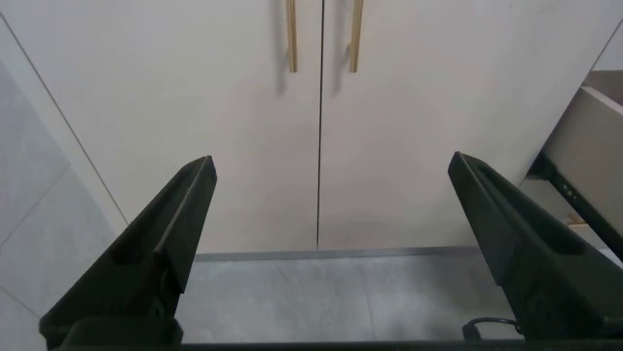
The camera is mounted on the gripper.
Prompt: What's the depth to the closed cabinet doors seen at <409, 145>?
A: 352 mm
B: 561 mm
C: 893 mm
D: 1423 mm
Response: B

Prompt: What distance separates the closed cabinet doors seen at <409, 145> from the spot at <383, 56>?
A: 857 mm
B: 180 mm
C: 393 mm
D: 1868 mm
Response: B

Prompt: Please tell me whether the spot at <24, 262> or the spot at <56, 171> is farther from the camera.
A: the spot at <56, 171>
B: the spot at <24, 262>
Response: A

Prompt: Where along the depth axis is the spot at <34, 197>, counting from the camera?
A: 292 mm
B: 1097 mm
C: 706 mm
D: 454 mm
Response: D

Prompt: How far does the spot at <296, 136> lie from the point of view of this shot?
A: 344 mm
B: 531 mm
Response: B

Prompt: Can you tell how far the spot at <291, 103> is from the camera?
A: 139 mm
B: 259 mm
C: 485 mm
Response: C

